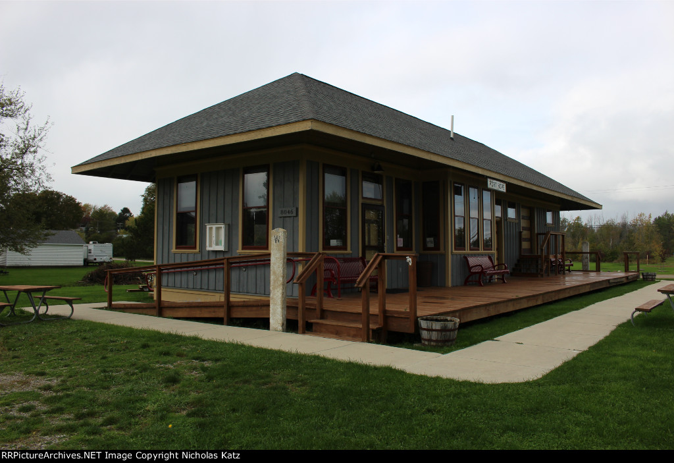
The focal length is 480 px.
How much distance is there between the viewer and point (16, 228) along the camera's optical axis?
2959 centimetres

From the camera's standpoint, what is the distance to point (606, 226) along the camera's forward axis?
174 feet

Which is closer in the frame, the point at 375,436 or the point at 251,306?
the point at 375,436

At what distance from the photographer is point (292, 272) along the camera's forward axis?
9414 millimetres

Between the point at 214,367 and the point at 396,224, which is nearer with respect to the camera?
the point at 214,367

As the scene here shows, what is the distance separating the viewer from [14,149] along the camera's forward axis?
2872 centimetres

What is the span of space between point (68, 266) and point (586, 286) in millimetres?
49523

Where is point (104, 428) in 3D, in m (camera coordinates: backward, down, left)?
(-3.68, 1.50, 1.77)

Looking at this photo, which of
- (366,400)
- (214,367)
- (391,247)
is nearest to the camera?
(366,400)

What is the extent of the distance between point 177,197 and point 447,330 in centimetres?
784

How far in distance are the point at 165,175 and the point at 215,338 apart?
6.32 metres

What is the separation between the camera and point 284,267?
7918 mm

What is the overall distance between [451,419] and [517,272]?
48.0 ft

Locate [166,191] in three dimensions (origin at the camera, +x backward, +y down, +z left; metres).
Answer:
(-12.18, -1.01, 4.28)

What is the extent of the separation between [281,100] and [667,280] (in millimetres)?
19888

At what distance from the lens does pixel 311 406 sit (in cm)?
408

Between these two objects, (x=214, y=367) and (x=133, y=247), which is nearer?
(x=214, y=367)

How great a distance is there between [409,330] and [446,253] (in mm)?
5560

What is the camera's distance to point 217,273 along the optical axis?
10805 millimetres

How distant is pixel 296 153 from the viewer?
30.5ft

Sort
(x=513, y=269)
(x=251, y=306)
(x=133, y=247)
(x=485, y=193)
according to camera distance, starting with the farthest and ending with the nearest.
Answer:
(x=133, y=247) > (x=513, y=269) > (x=485, y=193) > (x=251, y=306)

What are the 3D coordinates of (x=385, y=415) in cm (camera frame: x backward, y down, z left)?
(-381, 145, -38)

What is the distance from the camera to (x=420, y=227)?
12.5 metres
